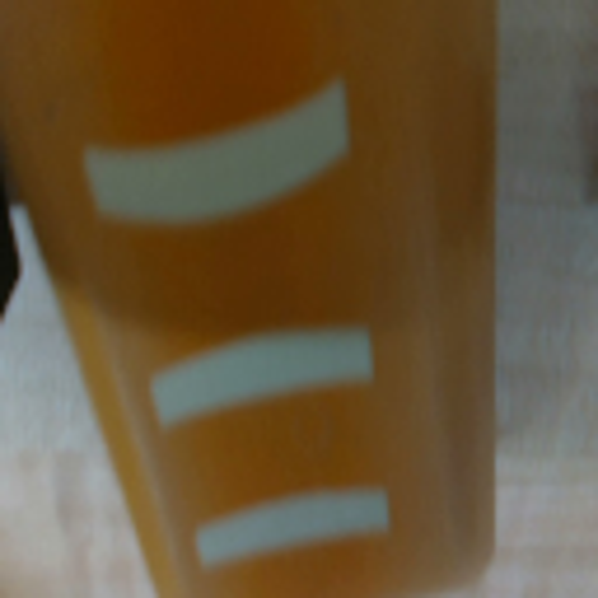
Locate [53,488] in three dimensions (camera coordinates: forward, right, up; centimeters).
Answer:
(8.9, -3.8, -2.2)

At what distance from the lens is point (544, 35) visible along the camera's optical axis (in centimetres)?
6.6

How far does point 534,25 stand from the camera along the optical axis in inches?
2.58

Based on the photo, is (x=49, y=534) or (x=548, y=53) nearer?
(x=548, y=53)

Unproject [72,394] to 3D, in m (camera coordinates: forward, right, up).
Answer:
(0.083, -0.032, -0.010)

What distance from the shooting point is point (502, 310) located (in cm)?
8.0

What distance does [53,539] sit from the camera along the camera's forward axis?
0.093 m

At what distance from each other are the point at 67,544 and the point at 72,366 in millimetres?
27

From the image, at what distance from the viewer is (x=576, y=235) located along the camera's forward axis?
0.248 ft

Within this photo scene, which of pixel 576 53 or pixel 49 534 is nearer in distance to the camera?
pixel 576 53

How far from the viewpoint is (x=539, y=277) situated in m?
0.078

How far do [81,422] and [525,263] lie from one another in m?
0.064

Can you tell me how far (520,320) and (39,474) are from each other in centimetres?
7.2

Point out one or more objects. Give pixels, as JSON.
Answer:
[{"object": "bread", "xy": [282, 306]}]

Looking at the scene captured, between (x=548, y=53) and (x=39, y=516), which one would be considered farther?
(x=39, y=516)

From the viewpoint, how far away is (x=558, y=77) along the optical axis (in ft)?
0.222

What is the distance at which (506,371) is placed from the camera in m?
0.084
